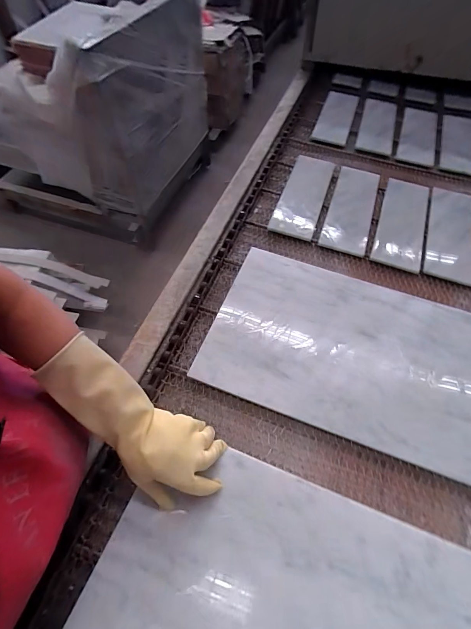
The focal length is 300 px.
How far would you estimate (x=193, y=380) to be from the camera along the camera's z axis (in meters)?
0.526

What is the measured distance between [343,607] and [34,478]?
1.243 feet

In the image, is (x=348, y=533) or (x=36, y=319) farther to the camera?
(x=348, y=533)

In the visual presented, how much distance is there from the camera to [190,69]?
1.300 metres

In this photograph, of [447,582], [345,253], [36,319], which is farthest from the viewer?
[345,253]

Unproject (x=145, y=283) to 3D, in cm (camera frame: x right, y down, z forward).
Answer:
(-45.6, -16.3, 158.0)

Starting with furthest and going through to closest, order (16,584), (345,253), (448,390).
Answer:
1. (345,253)
2. (448,390)
3. (16,584)

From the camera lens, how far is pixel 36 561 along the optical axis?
0.275 m

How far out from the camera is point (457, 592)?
36.9cm

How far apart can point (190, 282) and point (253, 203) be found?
0.271 metres

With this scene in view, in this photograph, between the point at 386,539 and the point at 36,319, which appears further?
the point at 386,539

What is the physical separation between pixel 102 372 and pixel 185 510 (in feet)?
0.708

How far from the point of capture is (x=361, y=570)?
384 mm

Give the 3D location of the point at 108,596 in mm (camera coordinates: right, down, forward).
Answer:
(-145, 323, 369)

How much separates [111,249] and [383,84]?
4.837 ft

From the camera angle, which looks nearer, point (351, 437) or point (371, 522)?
point (371, 522)

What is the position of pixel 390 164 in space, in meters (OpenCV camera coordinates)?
(0.451, -0.435, 0.839)

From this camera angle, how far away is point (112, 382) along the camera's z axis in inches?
14.91

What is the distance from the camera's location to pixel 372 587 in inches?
14.79

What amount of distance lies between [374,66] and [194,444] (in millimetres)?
1378

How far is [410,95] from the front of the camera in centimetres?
102.9

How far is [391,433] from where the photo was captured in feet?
1.511

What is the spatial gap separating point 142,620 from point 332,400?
0.355 metres
